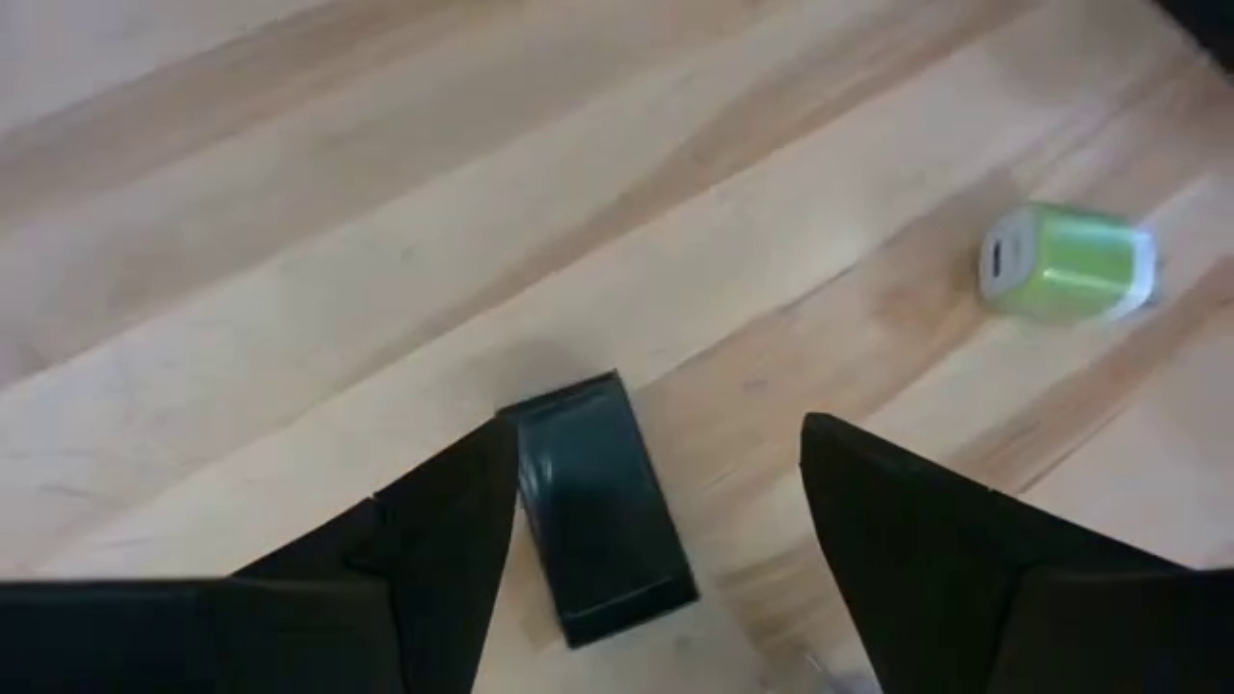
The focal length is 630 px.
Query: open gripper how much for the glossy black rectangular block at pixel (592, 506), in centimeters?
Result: 3.4
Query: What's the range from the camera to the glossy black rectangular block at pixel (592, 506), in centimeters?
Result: 15.7
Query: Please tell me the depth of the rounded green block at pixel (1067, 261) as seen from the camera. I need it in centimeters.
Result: 18.2
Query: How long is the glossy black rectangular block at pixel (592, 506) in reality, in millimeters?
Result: 61
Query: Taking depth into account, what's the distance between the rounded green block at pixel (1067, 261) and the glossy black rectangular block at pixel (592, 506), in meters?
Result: 0.155
